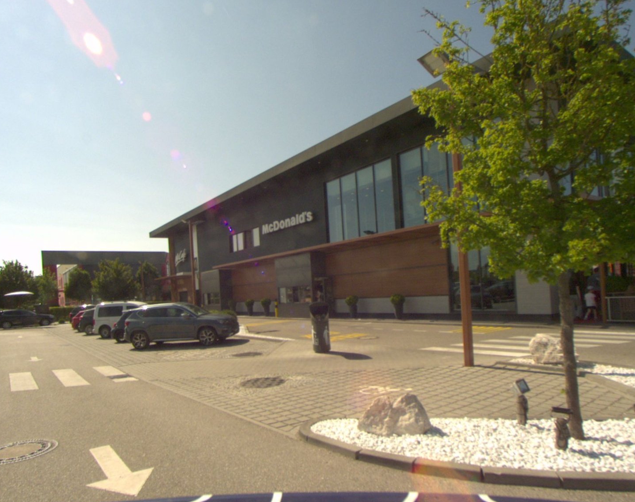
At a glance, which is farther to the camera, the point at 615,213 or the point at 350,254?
the point at 350,254

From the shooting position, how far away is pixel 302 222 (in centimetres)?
2504

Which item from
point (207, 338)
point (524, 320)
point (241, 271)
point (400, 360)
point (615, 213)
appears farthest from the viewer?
point (241, 271)

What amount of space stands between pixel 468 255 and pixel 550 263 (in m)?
0.64

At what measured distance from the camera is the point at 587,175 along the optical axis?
390 cm

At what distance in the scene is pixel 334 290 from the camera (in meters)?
23.1

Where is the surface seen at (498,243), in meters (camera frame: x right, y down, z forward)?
(1.75, -0.06, 4.18)

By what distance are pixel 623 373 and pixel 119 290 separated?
148 ft

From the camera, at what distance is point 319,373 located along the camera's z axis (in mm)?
8560

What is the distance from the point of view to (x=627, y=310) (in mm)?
13166

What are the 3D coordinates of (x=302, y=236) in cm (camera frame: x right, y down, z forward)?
(-106, -86, 2551)

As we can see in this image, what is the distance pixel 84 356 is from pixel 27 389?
5.75m

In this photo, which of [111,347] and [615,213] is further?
[111,347]

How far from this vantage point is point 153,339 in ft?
45.8

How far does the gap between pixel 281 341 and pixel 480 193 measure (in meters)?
11.7

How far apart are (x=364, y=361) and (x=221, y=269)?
26436 millimetres

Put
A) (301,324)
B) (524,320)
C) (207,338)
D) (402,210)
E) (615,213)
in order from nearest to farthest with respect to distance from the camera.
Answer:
(615,213), (207,338), (524,320), (402,210), (301,324)

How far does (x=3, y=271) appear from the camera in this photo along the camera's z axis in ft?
119

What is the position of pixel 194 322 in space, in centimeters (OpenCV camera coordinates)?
(-446, 256, 1387)

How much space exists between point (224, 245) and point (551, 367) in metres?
29.2

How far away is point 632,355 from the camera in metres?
8.99

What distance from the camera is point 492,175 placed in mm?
3689
